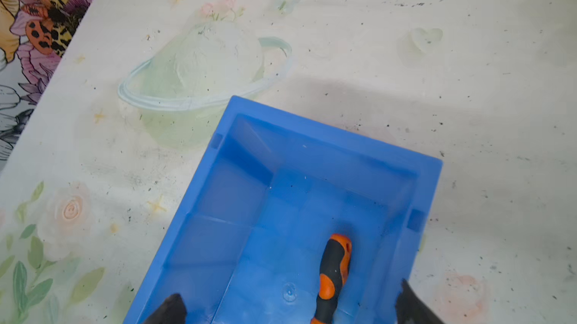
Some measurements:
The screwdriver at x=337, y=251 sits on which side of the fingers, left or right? Looks like right.
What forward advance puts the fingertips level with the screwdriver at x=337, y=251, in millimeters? Around 111 mm to go.
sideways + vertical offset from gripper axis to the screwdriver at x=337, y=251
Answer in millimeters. Move 44 mm right and 89 mm down.
